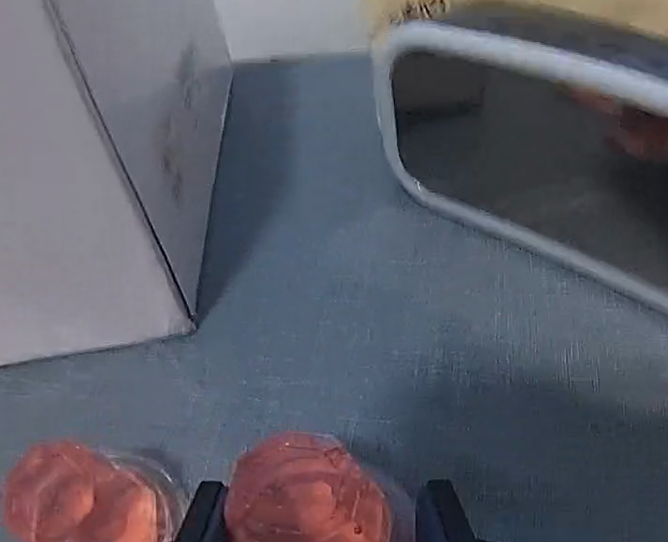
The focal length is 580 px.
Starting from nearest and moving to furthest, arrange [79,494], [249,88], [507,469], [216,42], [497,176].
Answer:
1. [79,494]
2. [507,469]
3. [497,176]
4. [216,42]
5. [249,88]

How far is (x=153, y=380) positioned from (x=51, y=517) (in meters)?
0.063

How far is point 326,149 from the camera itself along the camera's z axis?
246 mm

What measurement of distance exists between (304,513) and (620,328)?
0.352 ft

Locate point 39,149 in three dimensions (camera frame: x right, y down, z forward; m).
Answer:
(-0.071, -0.032, 0.126)

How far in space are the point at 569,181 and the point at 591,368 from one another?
54 millimetres

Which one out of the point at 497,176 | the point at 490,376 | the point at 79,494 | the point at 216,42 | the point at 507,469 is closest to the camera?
the point at 79,494

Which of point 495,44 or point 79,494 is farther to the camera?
point 495,44

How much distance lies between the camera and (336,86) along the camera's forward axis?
0.295 metres

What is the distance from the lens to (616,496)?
11.8 cm

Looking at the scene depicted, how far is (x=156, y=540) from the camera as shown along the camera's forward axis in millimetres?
117

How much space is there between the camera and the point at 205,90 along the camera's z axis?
0.245 meters

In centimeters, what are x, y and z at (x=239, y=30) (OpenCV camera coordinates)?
(-6.6, -17.6, 38.7)

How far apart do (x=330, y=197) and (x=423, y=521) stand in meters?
0.140

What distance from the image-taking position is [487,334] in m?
0.160

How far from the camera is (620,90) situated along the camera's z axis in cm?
12.7

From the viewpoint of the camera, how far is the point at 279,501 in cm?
10.8

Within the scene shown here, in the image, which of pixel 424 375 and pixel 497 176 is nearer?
pixel 424 375

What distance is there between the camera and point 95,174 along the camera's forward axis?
0.133 m

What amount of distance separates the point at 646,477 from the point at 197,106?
0.206 m

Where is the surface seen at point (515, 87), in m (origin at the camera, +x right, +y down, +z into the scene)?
(0.050, -0.052, 0.150)

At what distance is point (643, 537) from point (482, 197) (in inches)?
4.52

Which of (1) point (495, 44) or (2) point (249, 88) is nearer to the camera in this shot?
(1) point (495, 44)
